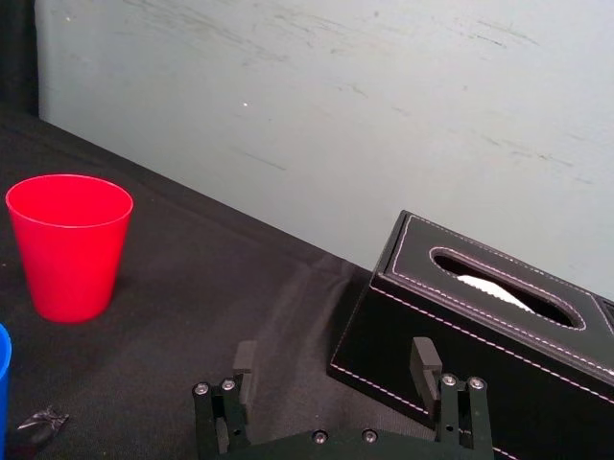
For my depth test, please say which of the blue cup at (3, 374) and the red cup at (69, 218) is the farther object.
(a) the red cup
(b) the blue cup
(a)
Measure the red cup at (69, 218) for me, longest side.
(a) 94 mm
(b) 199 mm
(a)
